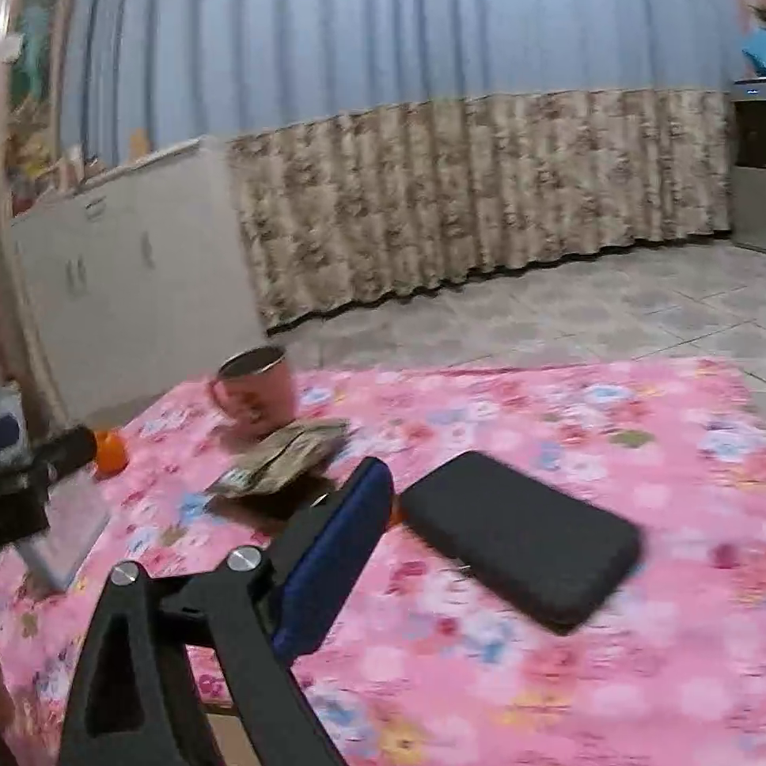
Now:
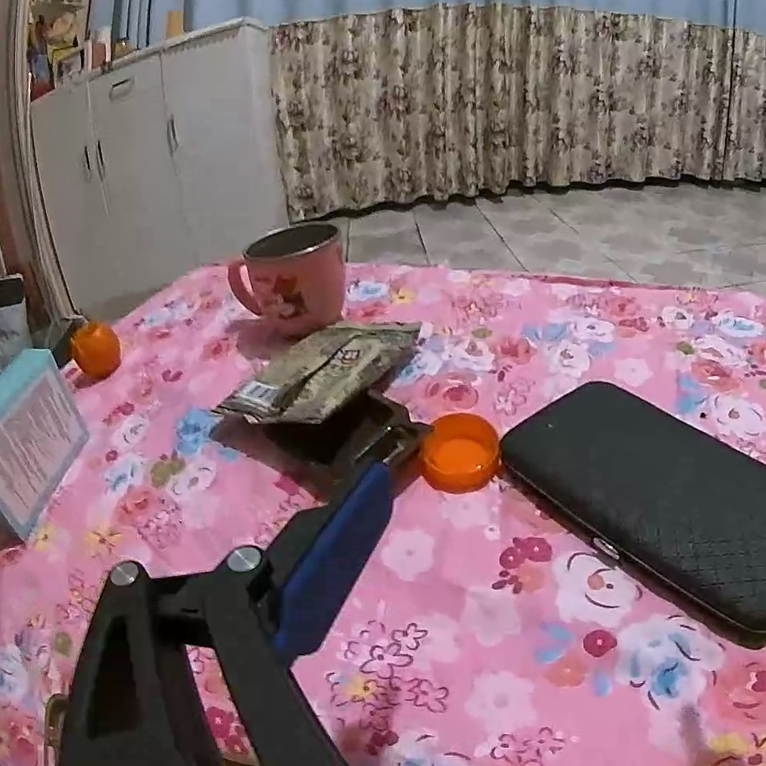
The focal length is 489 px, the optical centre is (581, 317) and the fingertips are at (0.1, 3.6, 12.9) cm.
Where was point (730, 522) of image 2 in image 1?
[553, 548]
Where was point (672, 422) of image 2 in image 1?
[518, 477]
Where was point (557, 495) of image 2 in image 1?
[432, 533]
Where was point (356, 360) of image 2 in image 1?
[302, 449]
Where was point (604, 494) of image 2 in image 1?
[463, 531]
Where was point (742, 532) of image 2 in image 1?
[562, 554]
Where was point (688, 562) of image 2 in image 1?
[518, 575]
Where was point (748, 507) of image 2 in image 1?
[566, 535]
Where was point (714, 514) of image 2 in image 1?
[541, 543]
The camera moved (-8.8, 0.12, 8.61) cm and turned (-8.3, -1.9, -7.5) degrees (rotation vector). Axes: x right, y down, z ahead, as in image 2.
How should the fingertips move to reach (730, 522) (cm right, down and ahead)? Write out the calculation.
Match in image 1: (553, 548)
Lens distortion: too large to triangulate
Depth ≈ 18.8 cm
Right of the camera ≈ 6.3 cm
Down from the camera ≈ 8.7 cm
From the fingertips = (right, down, depth) - fingertips = (6.3, 8.7, 18.8) - (0.1, 3.6, 12.9) = (6.2, 5.1, 5.9) cm
Between the fingers? no
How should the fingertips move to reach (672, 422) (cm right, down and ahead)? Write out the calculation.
Match in image 1: (518, 477)
Lens distortion: small
Without the rotation = (518, 477) rotated by (8.3, 1.9, 7.5) degrees = (521, 393)
Parallax in x = 521 - 672 = -151 px
Pixels from centre = 521 - 581 = -60 px
Depth = (focal length × move right - pixels from centre × move ahead) / parallax = (489 × (-8.8) - (-60) × 8.61) / (-151) = (-4303.2 - (-516.6)) / (-151) = -3786.6 / (-151) = 25.1 cm
Right of the camera ≈ 4.8 cm
Down from the camera ≈ 5.5 cm
From the fingertips = (right, down, depth) - fingertips = (4.8, 5.5, 25.1) - (0.1, 3.6, 12.9) = (4.7, 1.9, 12.2) cm
Between the fingers? no
